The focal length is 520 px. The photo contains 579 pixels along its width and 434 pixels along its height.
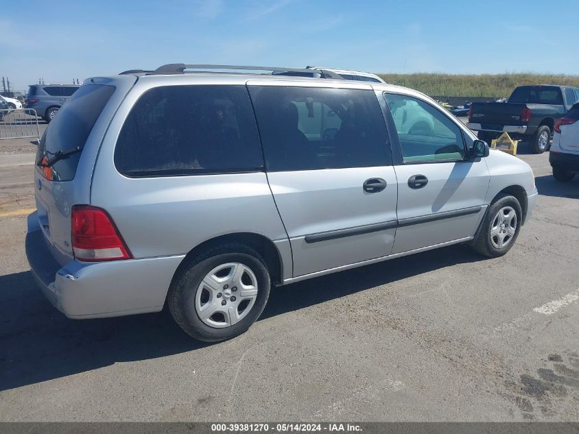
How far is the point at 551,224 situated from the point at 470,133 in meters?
2.89

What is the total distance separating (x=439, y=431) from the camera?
9.35ft

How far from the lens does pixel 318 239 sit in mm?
4012

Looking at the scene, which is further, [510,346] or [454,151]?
[454,151]

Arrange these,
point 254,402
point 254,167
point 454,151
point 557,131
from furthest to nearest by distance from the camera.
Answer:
point 557,131
point 454,151
point 254,167
point 254,402

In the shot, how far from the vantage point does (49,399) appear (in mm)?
3093

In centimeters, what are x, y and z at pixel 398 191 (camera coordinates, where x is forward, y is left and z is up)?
(443, -93, 22)

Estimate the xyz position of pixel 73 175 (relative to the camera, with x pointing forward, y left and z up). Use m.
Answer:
(3.24, 1.34, 0.26)

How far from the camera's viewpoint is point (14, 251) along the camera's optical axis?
555 centimetres

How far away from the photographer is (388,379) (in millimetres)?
3336

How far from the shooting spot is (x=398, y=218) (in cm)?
449

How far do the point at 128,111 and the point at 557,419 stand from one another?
3173mm

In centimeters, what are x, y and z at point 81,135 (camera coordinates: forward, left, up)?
(338, 135, 53)

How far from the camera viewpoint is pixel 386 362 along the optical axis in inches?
139

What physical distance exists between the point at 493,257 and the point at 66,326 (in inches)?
169

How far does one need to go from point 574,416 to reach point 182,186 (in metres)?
2.73

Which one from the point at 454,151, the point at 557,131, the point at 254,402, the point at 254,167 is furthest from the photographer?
the point at 557,131

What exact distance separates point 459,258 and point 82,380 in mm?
3984

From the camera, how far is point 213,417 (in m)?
2.95

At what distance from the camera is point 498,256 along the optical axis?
5.67 m

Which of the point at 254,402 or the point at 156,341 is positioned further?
the point at 156,341

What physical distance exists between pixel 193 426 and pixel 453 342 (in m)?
1.99

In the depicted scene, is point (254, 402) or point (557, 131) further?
point (557, 131)
